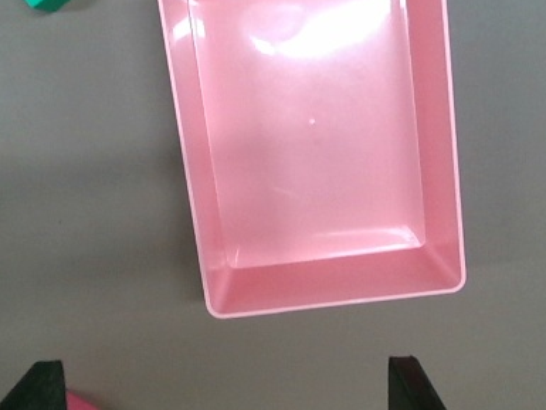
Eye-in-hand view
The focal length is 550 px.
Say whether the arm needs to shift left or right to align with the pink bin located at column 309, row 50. Right!
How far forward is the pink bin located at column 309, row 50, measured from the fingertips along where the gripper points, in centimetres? 41.7 cm from the fingertips.
